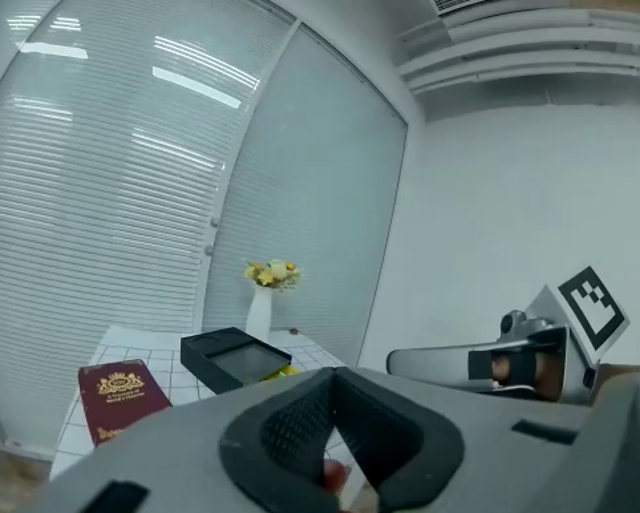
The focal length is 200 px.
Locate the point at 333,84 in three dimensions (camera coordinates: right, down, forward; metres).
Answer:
(0.069, -0.993, 0.966)

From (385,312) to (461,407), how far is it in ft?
4.54

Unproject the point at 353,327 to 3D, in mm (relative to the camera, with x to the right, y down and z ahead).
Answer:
(229, 484, 1298)

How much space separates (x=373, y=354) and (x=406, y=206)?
1098 mm

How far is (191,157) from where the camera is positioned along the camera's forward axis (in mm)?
634

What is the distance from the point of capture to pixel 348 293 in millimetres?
1220

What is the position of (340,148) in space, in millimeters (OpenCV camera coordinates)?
(110, -607, 1051)

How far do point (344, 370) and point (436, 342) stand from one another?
1.26 m

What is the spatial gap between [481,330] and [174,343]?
144.5 centimetres

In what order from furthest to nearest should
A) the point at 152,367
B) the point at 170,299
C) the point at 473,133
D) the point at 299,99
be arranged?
the point at 473,133, the point at 299,99, the point at 170,299, the point at 152,367

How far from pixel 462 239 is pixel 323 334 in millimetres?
1029

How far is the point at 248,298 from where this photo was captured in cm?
84.0

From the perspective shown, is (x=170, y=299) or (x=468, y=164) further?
(x=468, y=164)

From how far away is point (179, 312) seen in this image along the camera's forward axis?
66.3 centimetres

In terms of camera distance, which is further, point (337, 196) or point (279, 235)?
point (337, 196)

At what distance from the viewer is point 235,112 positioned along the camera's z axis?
2.290ft

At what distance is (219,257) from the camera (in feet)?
2.46

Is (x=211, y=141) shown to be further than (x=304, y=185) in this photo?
No

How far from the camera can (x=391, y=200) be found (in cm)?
138.6

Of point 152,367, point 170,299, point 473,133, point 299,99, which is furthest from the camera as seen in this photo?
point 473,133

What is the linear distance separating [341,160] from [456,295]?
1031mm

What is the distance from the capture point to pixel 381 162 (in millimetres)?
1281

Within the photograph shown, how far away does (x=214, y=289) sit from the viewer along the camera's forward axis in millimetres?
748
